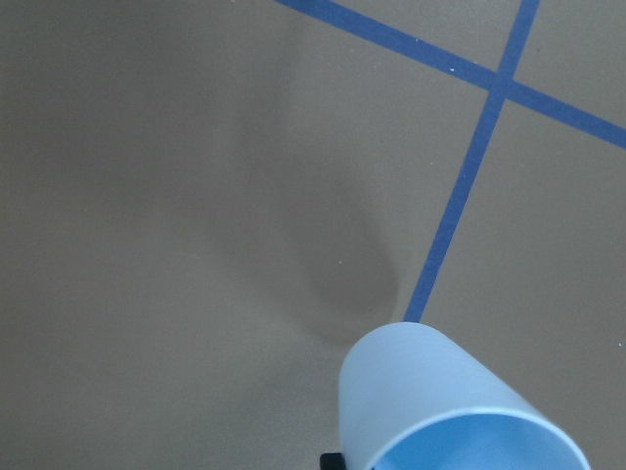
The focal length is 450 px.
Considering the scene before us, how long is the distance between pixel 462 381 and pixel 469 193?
4.79 inches

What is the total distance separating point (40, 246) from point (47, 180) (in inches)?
1.24

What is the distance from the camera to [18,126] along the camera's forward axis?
0.20 m

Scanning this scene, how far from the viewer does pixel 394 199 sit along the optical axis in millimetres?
239

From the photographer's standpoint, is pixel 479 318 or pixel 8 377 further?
pixel 479 318

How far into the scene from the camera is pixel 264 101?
0.719ft

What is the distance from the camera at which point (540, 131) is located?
24.6 cm

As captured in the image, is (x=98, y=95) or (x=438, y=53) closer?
(x=98, y=95)

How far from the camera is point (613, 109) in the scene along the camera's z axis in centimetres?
25.1

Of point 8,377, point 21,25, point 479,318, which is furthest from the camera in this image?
point 479,318

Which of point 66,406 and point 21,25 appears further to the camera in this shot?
point 66,406

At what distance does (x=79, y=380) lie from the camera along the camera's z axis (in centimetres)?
23.0

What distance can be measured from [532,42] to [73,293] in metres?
0.27

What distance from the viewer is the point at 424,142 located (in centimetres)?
23.6

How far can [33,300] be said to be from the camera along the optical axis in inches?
8.62

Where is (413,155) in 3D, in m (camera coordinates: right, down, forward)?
(0.052, -0.043, 0.236)

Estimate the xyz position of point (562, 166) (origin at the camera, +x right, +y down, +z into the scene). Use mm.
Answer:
(139, -39, 252)

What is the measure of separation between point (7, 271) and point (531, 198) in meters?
0.27

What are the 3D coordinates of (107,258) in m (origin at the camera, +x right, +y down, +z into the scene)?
(-0.100, 0.010, 0.221)

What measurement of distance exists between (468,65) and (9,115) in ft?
0.72

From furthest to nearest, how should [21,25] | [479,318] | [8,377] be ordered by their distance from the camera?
1. [479,318]
2. [8,377]
3. [21,25]

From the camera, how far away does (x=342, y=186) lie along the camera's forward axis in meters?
0.23

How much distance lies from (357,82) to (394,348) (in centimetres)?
12.8
